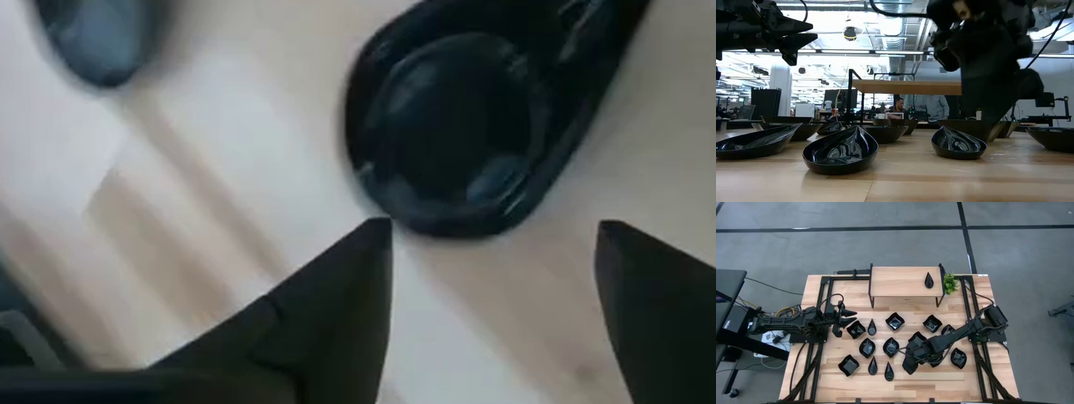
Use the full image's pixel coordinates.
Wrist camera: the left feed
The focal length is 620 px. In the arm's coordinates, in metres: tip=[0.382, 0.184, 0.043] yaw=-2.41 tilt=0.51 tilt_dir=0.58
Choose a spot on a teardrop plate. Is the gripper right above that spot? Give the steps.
Teardrop plate: at (482, 105)
Spot straight below the gripper: (541, 200)
Offset right in the image ~ -0.013 m
Offset up in the image ~ 0.020 m
Image right, in the arm's axes = (cos(yaw), sin(yaw)) = (cos(-2.41), sin(-2.41)) = (-0.744, -0.668)
Image up, in the arm's axes = (-sin(yaw), cos(yaw)) = (0.668, -0.744)
Move = offset right * image right + offset up * image up = -0.013 * (-0.744, -0.668) + 0.020 * (0.668, -0.744) = (0.023, -0.006) m
New position = tip + move = (0.382, 0.184) + (0.023, -0.006) = (0.405, 0.178) m
Distance to move = sqrt(0.023**2 + (-0.006)**2) = 0.024 m
Lined up (within 0.02 m)? 0.024 >= 0.02, so no
